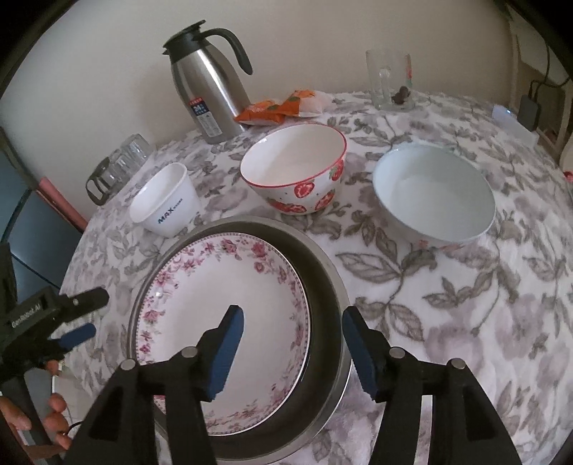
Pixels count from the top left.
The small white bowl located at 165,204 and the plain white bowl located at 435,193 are 0.309 metres apart.
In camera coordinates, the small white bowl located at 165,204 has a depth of 0.242 metres.
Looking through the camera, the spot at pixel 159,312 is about 0.201 metres away.
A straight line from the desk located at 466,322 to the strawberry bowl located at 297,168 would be 0.259 metres long.
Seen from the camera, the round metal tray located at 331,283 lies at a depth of 0.155 metres.
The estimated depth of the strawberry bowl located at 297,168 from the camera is 0.274 metres.
